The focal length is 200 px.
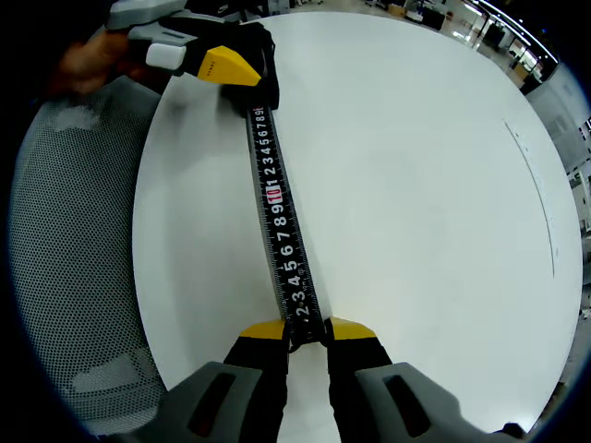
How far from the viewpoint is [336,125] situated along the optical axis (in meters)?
0.162

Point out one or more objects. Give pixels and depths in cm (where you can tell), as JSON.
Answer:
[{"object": "case", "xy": [242, 51]}, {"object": "blade", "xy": [278, 232], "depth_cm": 12.4}, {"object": "grey mesh chair", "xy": [78, 278]}]

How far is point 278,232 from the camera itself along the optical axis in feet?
0.406

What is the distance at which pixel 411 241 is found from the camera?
137mm

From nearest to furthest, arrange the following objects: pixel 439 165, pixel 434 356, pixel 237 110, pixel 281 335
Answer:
pixel 281 335
pixel 434 356
pixel 439 165
pixel 237 110

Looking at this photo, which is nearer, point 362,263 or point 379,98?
point 362,263

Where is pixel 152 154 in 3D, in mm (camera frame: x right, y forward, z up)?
(-175, 167, 85)

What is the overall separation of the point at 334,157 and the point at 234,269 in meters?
0.119

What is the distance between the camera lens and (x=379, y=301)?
12.9cm

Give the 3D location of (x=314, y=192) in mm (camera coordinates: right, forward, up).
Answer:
(9, 148, 27)

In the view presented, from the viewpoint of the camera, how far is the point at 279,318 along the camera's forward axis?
0.129 meters

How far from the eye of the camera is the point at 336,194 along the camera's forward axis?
14.7cm

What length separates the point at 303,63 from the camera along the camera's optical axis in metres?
0.190

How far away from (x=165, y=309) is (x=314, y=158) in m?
0.185

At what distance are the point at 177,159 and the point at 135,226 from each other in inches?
3.31

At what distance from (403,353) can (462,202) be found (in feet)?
0.485

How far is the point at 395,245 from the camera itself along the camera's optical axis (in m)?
0.137

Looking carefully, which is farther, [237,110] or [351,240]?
[237,110]
